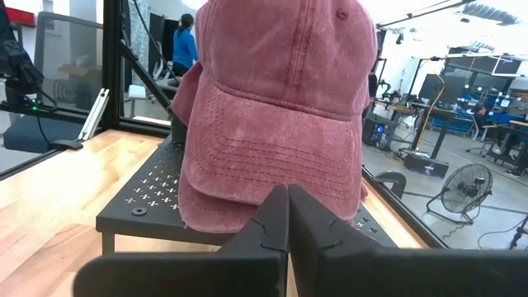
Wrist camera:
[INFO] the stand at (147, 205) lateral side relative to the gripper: Left
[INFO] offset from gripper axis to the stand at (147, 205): Left 92 mm; down 48 mm
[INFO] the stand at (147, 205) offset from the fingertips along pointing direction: 68 mm
